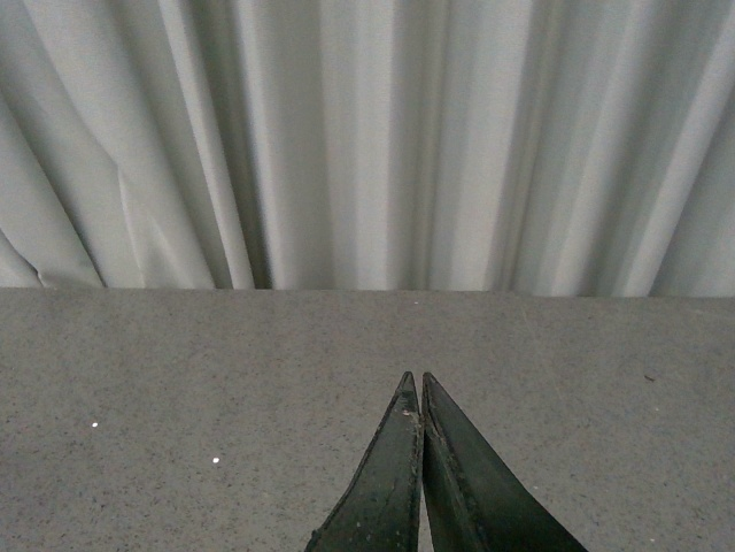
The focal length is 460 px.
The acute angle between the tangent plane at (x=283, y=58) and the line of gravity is 1°.
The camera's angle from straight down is 58°.
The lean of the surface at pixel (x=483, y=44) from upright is 3°.
